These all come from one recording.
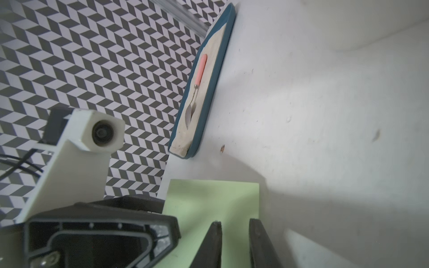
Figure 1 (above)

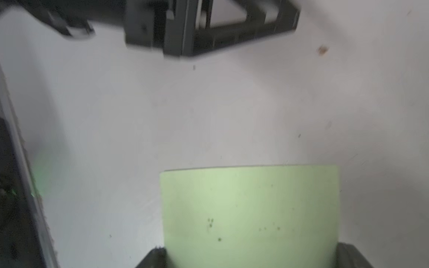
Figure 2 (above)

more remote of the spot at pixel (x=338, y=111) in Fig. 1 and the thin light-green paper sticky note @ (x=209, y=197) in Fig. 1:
The thin light-green paper sticky note @ (x=209, y=197) in Fig. 1
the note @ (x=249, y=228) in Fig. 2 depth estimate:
7.2 centimetres
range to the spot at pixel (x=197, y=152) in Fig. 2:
24.7 centimetres
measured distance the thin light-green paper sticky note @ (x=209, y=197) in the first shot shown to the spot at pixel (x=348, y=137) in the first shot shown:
9.5 centimetres
